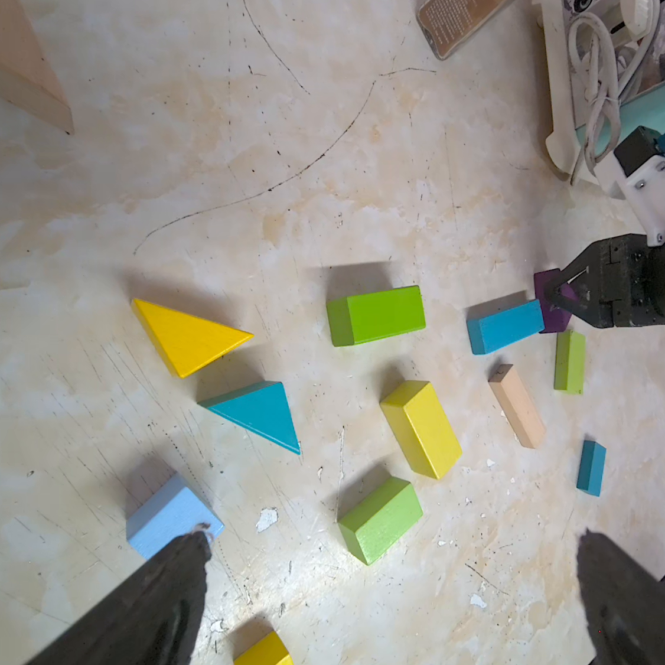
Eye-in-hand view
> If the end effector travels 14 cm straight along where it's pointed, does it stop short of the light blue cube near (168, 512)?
no
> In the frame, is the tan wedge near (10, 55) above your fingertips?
yes
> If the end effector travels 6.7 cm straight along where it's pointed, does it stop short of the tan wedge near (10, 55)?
yes
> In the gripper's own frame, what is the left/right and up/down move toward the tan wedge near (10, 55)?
15.4 cm left, 11.1 cm up
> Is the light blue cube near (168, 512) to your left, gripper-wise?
yes
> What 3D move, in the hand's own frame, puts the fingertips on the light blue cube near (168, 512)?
10.0 cm left, 6.3 cm down, 6.6 cm forward
